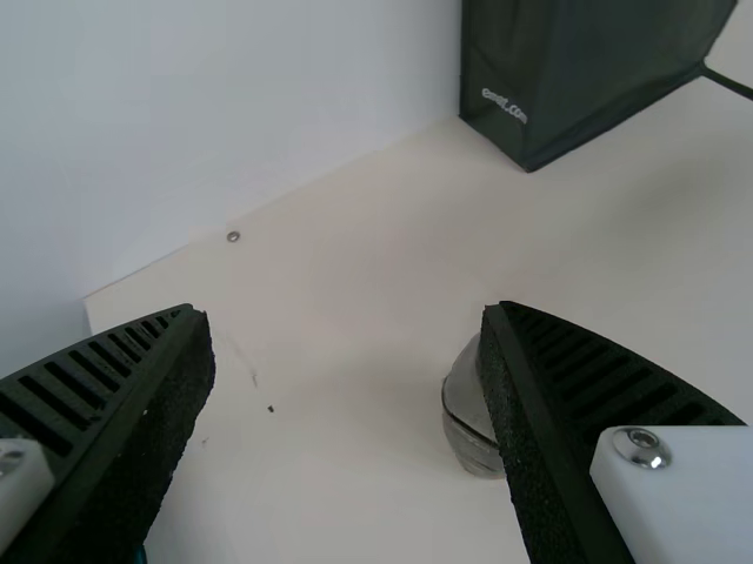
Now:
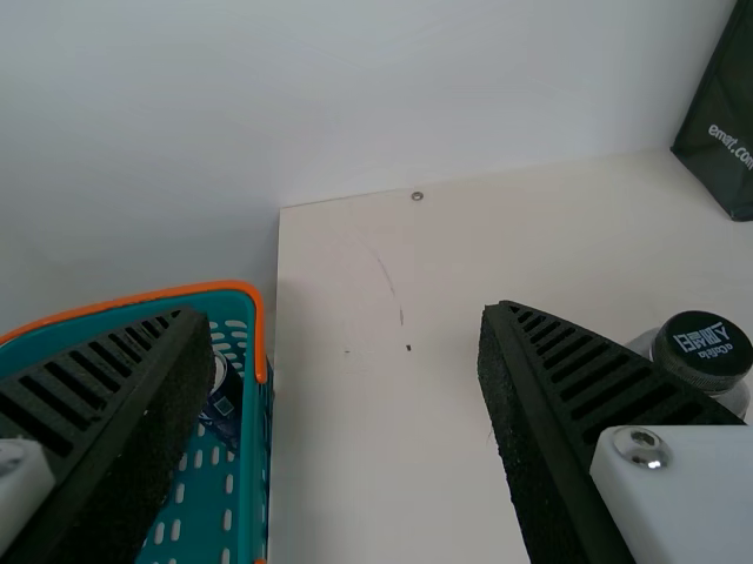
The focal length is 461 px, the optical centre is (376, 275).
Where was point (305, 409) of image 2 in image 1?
[180, 526]
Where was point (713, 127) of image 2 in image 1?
[485, 90]
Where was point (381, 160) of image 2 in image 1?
[178, 212]
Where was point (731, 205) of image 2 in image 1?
[521, 158]
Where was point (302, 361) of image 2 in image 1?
hidden
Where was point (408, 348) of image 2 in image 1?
[273, 410]
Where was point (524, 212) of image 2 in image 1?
[345, 220]
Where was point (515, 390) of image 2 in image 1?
on the gripper
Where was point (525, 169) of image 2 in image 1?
[334, 174]
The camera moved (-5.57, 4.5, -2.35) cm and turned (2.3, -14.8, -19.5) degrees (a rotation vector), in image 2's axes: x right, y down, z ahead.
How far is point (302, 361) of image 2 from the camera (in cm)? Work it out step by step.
Match in image 1: hidden, so can't triangulate
Depth by eye ≈ 43.7 cm
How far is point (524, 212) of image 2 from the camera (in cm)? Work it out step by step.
Match in image 1: (345, 220)
Lens distortion: small
Without the rotation = (345, 220) rotated by (-2.3, 14.8, 19.5) degrees = (480, 251)
Disparity in x = 480 − 524 = -44 px
Pixels from centre = 480 − 376 = 104 px
Depth = (focal length × move right − pixels from centre × move ahead) / disparity = (461 × (-5.57) − 104 × (-2.35)) / (-44) = (-2567.77 − (-244.4)) / (-44) = -2323.37 / (-44) = 52.8 cm
